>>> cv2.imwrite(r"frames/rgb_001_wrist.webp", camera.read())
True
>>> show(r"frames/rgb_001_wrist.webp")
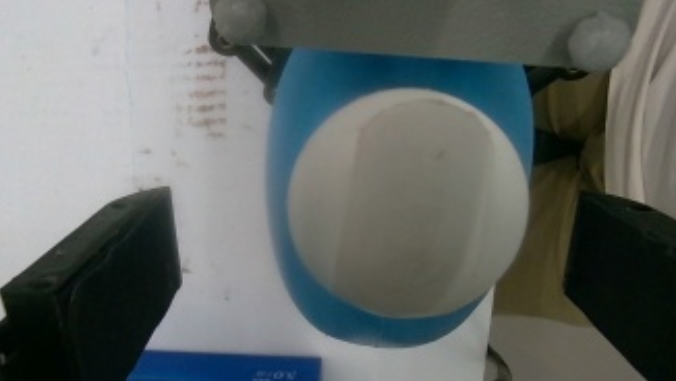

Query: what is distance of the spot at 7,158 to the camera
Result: 362 mm
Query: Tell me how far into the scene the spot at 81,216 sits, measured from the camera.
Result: 370 mm
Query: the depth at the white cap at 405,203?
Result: 75 mm
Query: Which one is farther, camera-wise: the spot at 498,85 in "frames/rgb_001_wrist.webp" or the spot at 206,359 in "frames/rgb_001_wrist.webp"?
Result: the spot at 206,359 in "frames/rgb_001_wrist.webp"
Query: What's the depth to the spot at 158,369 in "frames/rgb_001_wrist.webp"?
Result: 364 mm
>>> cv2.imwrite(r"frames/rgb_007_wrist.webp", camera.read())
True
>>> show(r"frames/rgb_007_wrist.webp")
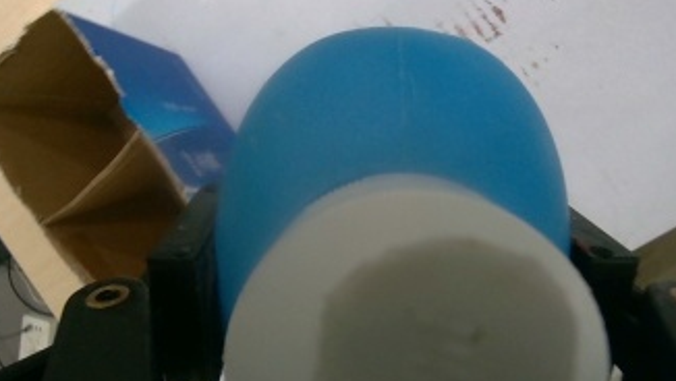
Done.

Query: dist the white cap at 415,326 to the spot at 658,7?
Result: 440 mm
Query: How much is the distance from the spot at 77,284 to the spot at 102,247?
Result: 229 mm
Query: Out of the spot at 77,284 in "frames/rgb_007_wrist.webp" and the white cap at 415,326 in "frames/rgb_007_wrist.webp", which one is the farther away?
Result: the spot at 77,284 in "frames/rgb_007_wrist.webp"
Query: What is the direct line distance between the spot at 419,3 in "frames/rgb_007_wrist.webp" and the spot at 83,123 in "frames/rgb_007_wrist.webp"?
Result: 320 mm
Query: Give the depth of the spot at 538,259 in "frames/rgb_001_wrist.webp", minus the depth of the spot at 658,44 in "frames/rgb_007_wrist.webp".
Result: 97 mm
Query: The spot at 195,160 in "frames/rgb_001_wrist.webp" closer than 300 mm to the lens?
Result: no
